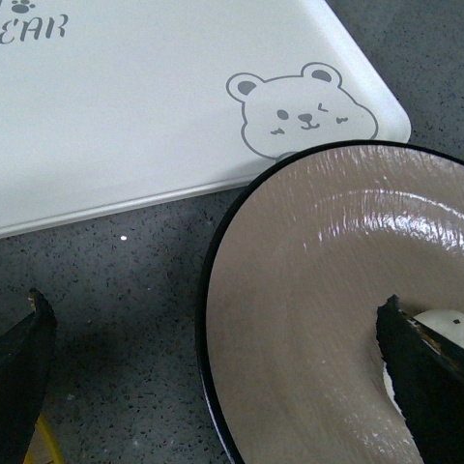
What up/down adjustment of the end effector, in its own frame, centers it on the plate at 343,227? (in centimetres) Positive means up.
-3.4

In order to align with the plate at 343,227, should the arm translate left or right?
right

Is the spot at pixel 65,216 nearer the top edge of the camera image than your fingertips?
yes

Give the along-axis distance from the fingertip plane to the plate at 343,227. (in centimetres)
11.3

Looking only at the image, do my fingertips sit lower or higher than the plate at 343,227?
lower

